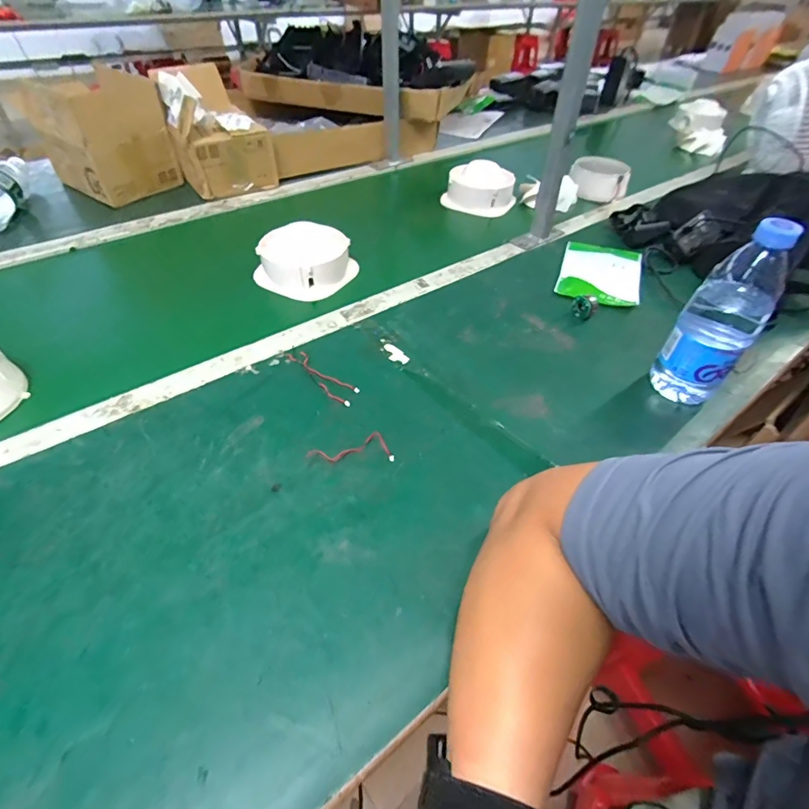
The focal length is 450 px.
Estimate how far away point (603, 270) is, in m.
0.698
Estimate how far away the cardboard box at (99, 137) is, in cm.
82.3
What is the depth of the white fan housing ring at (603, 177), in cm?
95.2
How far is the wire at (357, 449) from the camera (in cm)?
44.2
